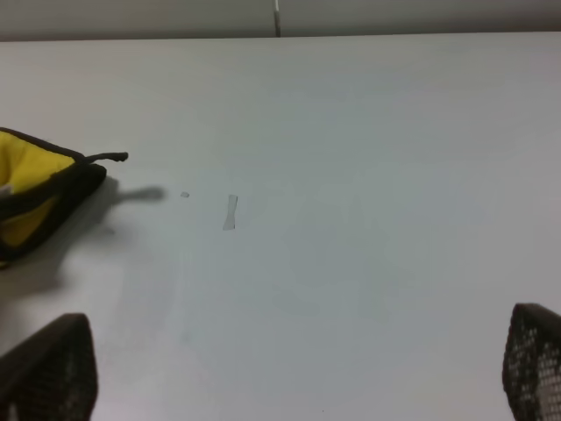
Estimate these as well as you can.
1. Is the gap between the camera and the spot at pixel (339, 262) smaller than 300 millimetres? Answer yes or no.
no
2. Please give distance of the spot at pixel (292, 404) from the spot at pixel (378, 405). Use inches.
That's roughly 2.2 inches.
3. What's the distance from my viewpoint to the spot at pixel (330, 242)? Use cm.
It's about 42.7 centimetres away.
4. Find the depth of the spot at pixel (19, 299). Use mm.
Approximately 410 millimetres.
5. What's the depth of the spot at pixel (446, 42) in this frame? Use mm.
I'd estimate 588 millimetres.
